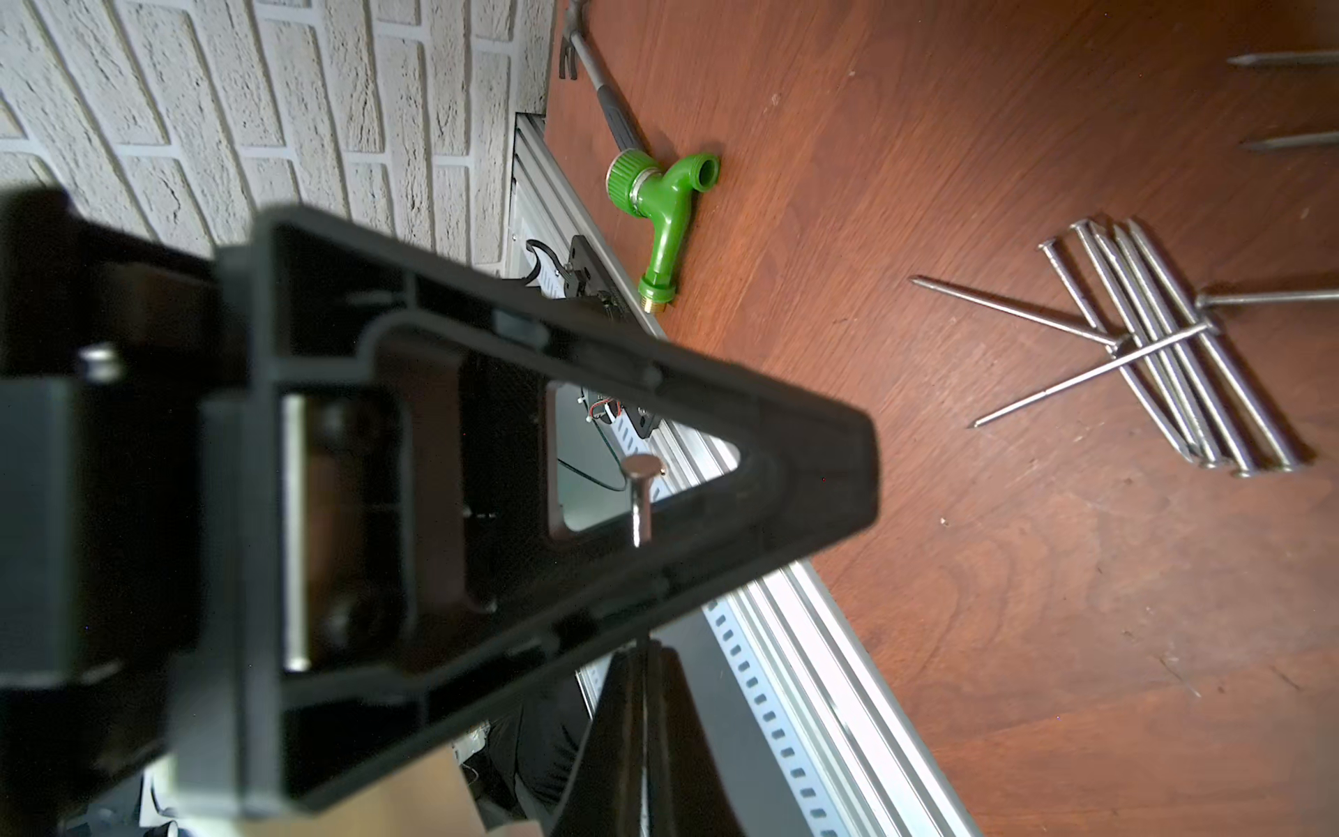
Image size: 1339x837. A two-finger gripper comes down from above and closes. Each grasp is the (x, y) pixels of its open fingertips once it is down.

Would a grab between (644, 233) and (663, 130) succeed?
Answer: Yes

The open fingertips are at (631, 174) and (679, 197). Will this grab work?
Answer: No

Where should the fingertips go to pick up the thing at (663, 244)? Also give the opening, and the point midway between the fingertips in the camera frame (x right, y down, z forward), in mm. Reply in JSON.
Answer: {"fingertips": [[651, 243], [680, 142]], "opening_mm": 67, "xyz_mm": [13, -136, 320]}

